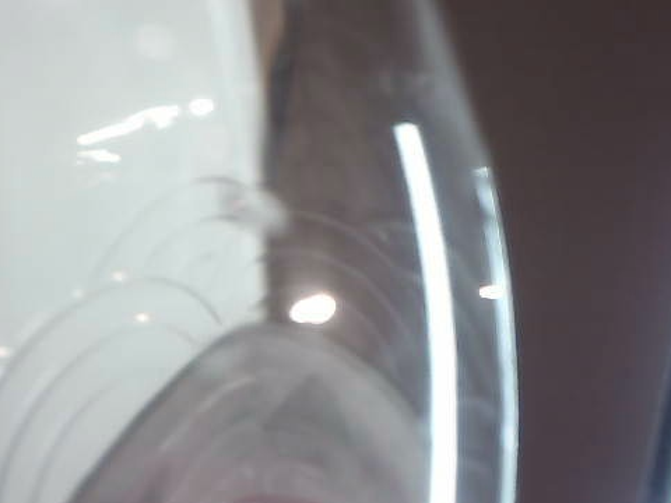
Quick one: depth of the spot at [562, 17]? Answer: It's about 46.7 centimetres away.
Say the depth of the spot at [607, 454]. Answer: 49.1 centimetres.
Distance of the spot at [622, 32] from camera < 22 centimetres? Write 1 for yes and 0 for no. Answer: 0
